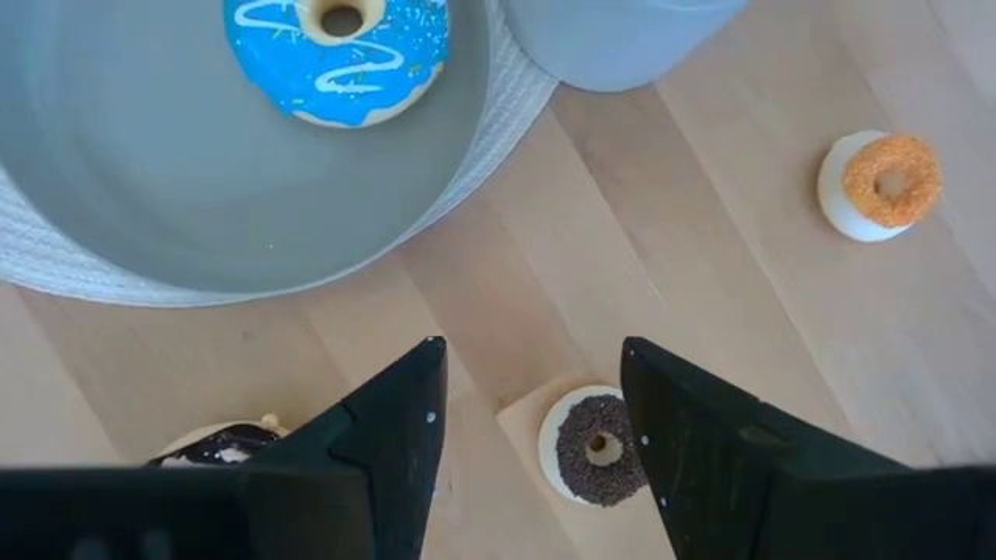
Operator: The gripper needs to line up with the dark mini at pixel (x=599, y=448); what side-to-side move does that take?
Robot: The arm's lateral step to align the jaws with the dark mini at pixel (x=599, y=448) is 3.0cm to the right.
Operator: Seen from my wrist camera, is the dark mini at pixel (x=599, y=448) above or below my line, and how far?
Robot: In end-effector coordinates, the vertical delta from the gripper's pointing axis to the dark mini at pixel (x=599, y=448) is 8.0cm down.
Operator: Report the distance the dark mini at pixel (x=599, y=448) lies ahead of the fingertips along the gripper's heading.
Robot: The dark mini at pixel (x=599, y=448) lies ahead of the gripper tips, along the gripper axis, by 7.1cm.
